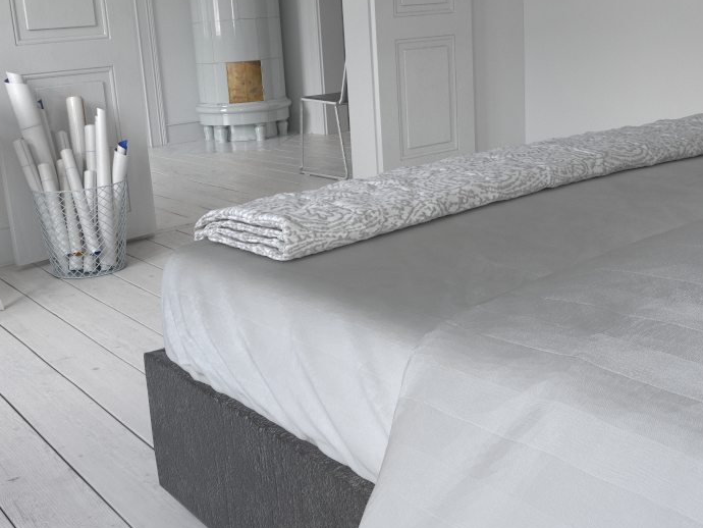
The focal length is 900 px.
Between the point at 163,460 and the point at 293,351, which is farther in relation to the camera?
the point at 163,460

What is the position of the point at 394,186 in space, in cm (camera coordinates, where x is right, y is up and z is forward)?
(8, 14, 161)

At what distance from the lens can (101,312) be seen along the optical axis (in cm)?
300

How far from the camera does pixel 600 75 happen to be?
16.1ft

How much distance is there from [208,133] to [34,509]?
5.86 meters

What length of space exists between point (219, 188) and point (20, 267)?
171 cm

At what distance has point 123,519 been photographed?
1724 mm

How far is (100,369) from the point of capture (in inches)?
98.1

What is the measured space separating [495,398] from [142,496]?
1071mm

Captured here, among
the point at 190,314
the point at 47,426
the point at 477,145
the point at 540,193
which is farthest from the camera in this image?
the point at 477,145

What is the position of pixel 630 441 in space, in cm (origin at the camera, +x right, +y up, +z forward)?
(25, -16, 82)

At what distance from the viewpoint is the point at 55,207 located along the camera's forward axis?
10.9 feet

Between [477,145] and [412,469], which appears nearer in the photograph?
[412,469]

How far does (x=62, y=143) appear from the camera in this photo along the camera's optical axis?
355cm

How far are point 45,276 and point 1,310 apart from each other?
0.43 metres

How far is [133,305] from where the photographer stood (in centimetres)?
306

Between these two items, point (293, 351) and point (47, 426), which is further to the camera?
point (47, 426)

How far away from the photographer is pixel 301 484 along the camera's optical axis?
1.29 metres

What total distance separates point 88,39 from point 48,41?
0.59 feet

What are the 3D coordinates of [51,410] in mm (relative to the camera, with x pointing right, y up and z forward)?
(-752, -367, 2240)

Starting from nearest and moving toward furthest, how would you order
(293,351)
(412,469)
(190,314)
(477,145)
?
(412,469)
(293,351)
(190,314)
(477,145)

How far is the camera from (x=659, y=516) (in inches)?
30.1

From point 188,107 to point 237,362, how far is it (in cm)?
629
